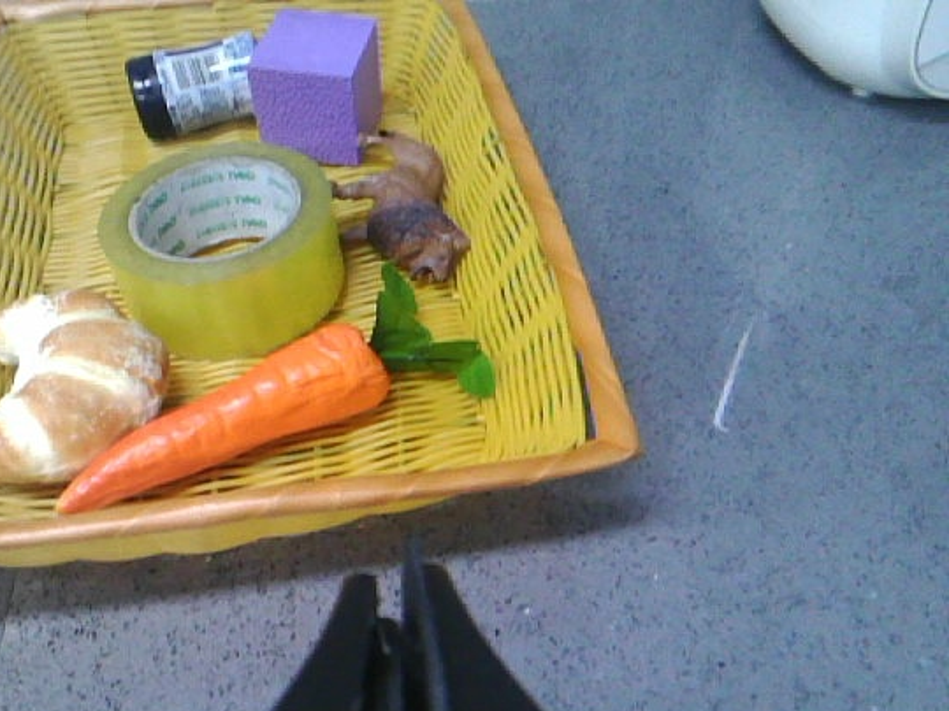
**Question:** Could you tell me how far to the left or right the carrot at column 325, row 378 is from the fingers? Give it in inches. Tell me briefly.
**Answer:** Should be 1.1 in to the left.

**Question:** Tell me whether the jaws would still fall short of the tape once pushed 11 in along their axis.
**Answer:** Yes.

**Question:** How far do I need to slide sideways to line up with the tape? Give it in inches. Tell me briefly.
**Answer:** I'd say 3.6 in to the left.

